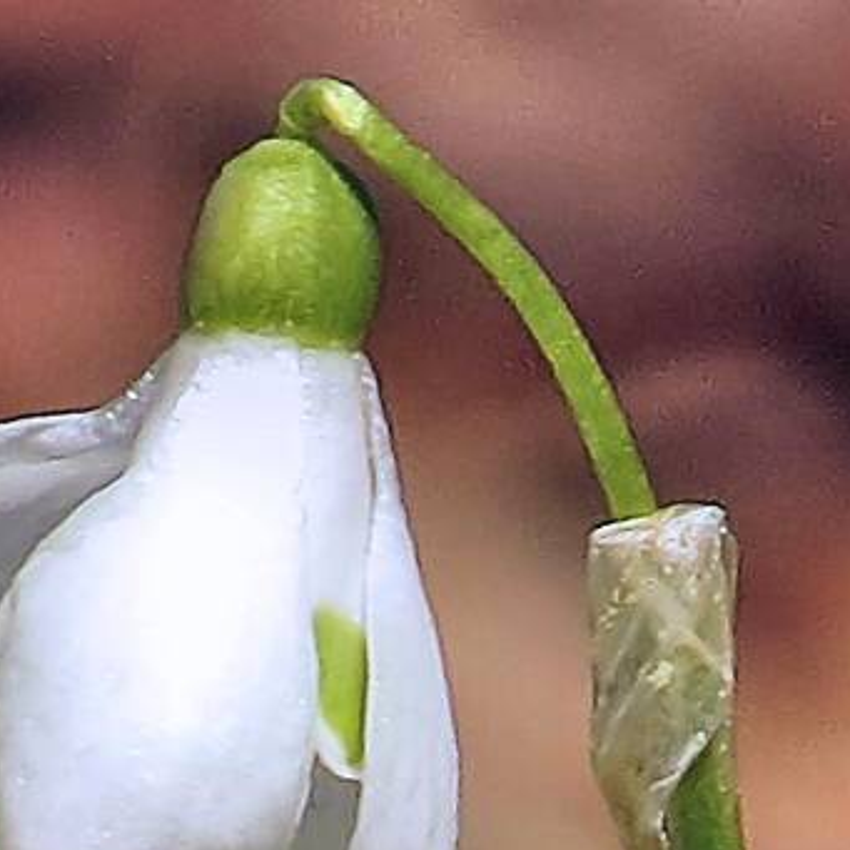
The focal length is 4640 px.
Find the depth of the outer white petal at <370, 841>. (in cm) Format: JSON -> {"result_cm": 14.7}
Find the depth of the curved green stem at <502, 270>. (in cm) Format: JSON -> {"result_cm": 14.8}
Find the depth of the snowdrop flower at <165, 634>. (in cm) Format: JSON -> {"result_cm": 14.3}
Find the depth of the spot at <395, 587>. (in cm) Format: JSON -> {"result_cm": 15.0}
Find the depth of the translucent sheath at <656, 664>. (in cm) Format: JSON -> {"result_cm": 15.2}
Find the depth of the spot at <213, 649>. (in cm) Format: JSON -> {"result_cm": 14.3}
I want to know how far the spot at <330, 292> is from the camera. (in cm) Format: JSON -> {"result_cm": 15.3}
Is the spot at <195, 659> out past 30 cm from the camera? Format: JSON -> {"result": false}
